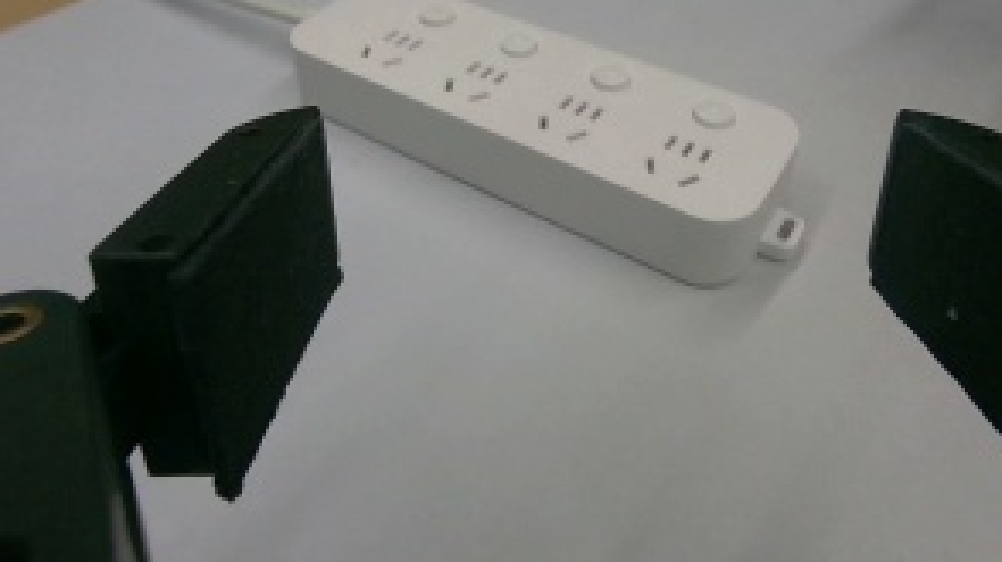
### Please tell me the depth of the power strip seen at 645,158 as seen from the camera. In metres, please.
0.249

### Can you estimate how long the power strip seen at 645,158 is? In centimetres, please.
20.7

